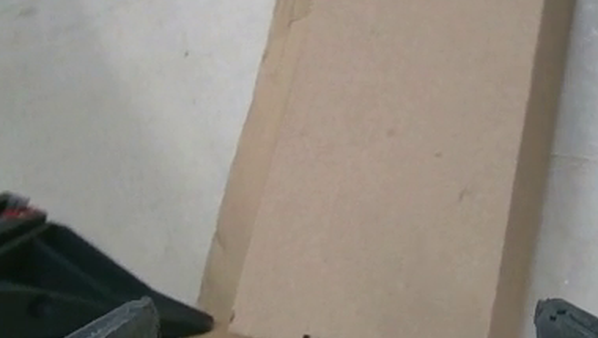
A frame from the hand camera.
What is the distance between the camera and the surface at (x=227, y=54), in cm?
around 35.4 centimeters
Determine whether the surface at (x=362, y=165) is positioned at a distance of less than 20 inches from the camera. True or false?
true
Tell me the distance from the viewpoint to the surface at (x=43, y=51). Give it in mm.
around 421 millimeters
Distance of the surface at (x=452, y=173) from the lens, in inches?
around 8.7 inches
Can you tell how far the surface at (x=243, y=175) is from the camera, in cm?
around 32.3 centimeters
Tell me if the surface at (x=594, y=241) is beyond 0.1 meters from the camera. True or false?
true
